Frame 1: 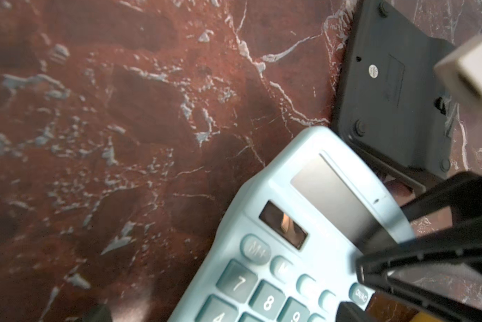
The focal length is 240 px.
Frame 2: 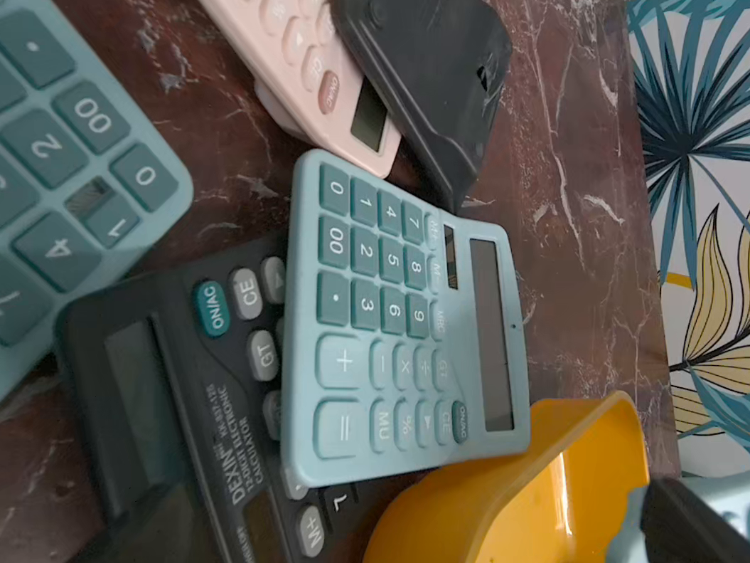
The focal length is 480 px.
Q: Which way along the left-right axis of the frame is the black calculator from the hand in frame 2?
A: left
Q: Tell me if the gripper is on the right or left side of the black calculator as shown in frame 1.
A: left
